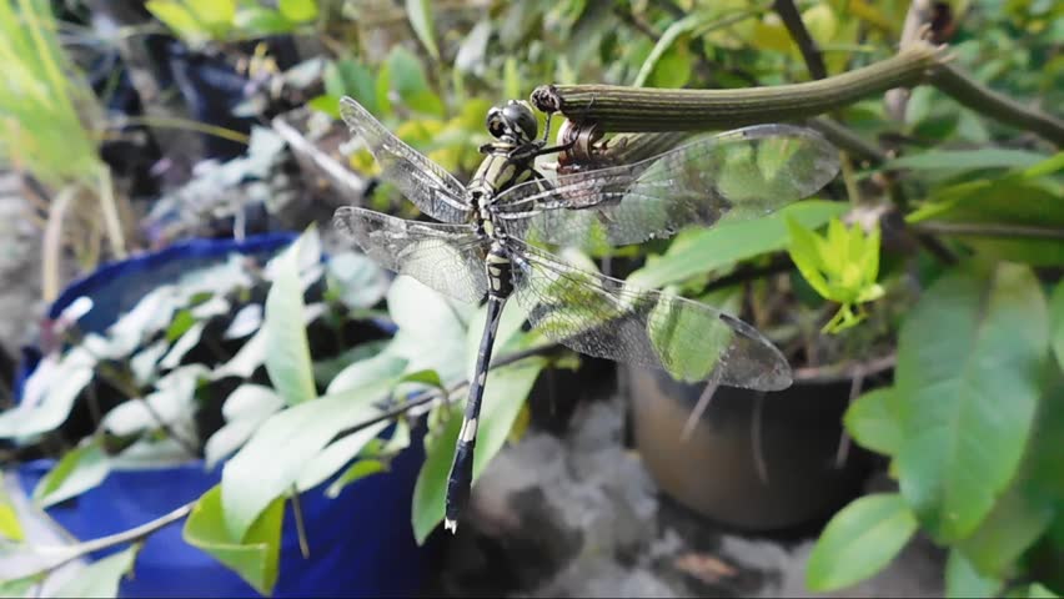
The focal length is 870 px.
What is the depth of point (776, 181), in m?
0.112
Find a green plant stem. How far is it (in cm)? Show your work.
Location: (731, 102)
Edge pixels: (536, 106), (926, 76)
Size in pixels = √((926 − 536)² + (106 − 76)²) = 391 px
True size ≈ 4.5 cm
Distance = focal length × true size / size in pixels = 870 × 4.5 / 391 = 10.0 cm
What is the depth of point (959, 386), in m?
0.157
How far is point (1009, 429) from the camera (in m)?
0.149
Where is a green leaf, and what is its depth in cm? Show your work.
Location: (968, 393)
Edge pixels: (940, 540), (998, 266)
Size in pixels = √((998 − 940)² + (540 − 266)²) = 280 px
True size ≈ 5.0 cm
Distance = focal length × true size / size in pixels = 870 × 5.0 / 280 = 15.5 cm
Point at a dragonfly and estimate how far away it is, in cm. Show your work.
Location: (581, 216)
Edge pixels: (334, 224), (817, 190)
Size in pixels = √((817 − 334)² + (224 − 190)²) = 484 px
True size ≈ 7.4 cm
Distance = focal length × true size / size in pixels = 870 × 7.4 / 484 = 13.3 cm
